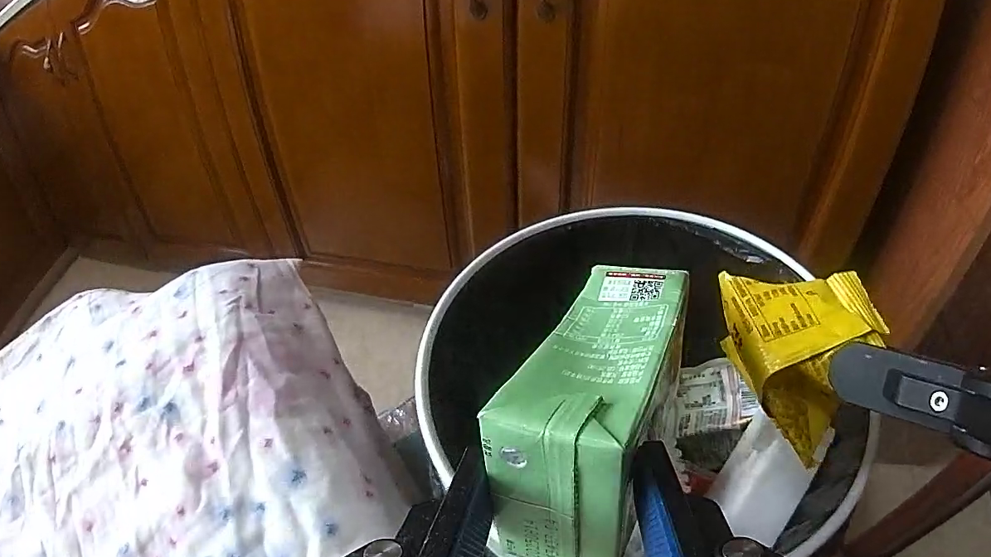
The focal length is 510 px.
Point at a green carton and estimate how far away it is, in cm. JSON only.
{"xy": [564, 425], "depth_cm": 9.9}
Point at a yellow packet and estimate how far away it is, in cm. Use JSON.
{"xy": [784, 331], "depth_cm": 15.1}
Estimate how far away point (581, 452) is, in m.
0.097
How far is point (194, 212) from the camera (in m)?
0.751
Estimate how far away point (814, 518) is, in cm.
18.0
